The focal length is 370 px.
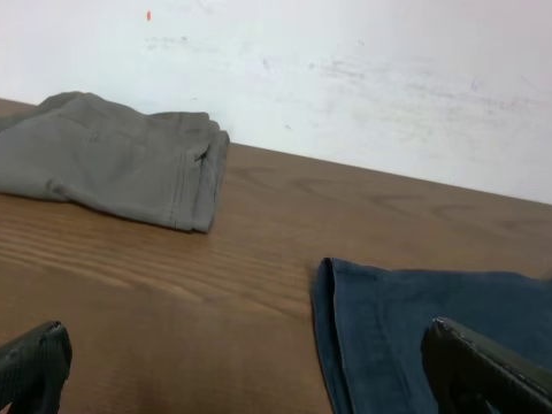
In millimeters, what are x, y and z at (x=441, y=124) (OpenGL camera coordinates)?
(244, 122, -573)

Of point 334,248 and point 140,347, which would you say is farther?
point 334,248

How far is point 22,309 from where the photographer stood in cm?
26.4

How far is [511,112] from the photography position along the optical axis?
22.13 inches

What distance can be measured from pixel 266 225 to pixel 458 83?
13.77 inches

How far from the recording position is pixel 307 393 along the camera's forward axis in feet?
0.86

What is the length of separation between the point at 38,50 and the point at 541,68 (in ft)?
2.31

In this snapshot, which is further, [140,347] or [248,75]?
[248,75]

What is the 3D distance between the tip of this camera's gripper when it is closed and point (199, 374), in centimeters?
18.6

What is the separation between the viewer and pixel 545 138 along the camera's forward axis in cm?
58.3

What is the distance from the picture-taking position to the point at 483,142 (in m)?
0.59

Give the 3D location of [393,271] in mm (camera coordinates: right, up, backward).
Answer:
(118, -66, -387)

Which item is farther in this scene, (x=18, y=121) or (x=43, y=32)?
(x=43, y=32)

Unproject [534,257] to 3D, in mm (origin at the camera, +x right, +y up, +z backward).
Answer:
(324, -63, -492)

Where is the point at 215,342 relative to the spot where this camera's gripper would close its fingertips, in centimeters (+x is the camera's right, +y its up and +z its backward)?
(-3.8, -6.9, -18.5)

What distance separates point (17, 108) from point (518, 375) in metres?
0.67

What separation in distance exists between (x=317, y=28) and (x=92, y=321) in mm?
444

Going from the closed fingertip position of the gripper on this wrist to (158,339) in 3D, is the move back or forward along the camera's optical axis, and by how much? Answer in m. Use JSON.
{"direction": "forward", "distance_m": 0.175}

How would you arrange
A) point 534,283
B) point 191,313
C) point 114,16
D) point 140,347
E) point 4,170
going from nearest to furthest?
point 140,347 → point 191,313 → point 4,170 → point 534,283 → point 114,16

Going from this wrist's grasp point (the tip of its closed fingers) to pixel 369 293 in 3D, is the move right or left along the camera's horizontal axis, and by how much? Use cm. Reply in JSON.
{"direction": "right", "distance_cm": 9.4}

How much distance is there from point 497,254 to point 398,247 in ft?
0.45

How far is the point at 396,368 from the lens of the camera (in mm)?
293

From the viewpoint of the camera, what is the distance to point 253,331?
296 mm

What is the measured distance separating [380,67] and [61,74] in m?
0.47

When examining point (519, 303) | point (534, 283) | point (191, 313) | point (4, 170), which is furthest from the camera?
point (534, 283)

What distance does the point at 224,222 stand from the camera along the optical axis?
411mm

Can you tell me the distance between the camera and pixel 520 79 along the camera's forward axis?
53.9 cm
